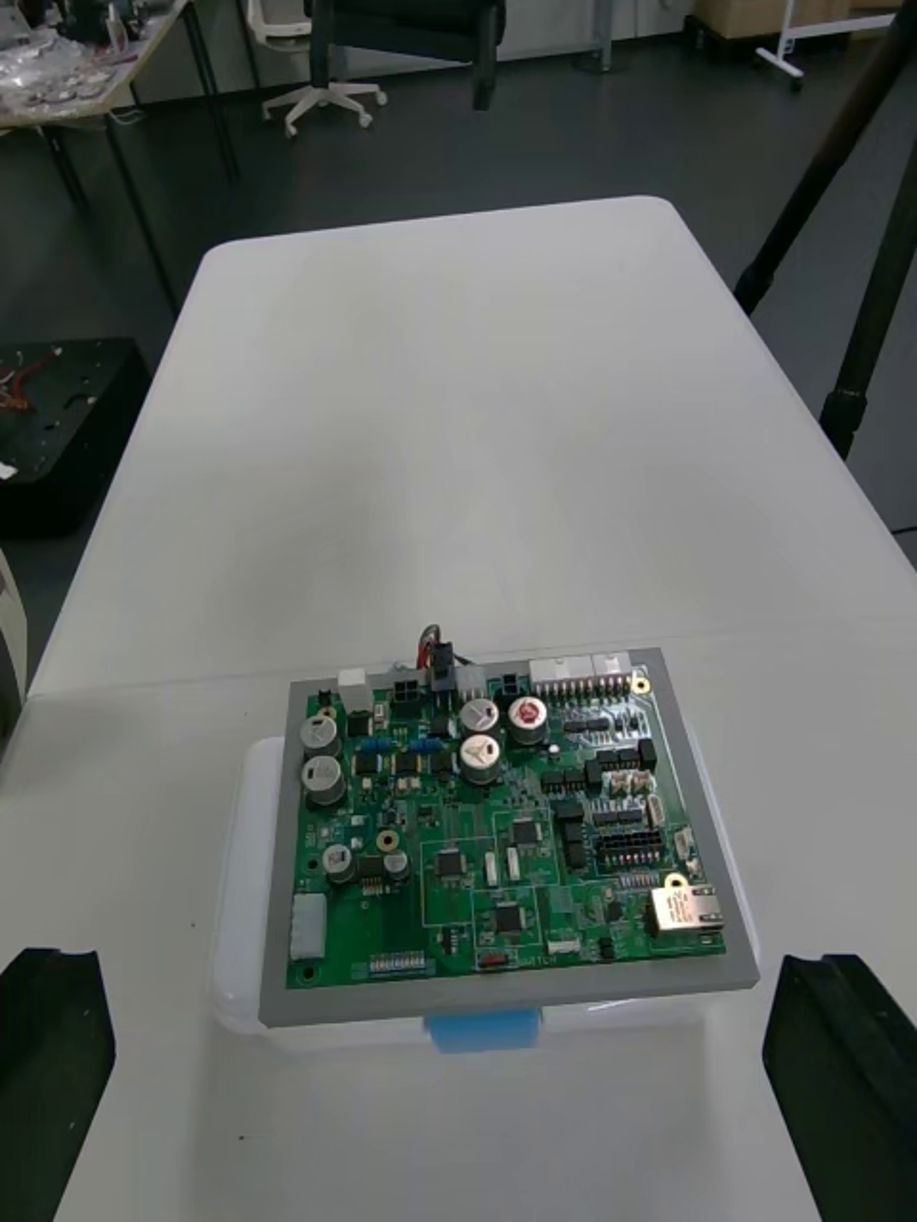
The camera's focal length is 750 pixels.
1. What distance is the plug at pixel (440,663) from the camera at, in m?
0.368 m or so.
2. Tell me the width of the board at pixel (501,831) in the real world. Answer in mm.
roughly 170 mm
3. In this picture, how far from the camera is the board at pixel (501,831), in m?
Somewhere near 0.325 m.
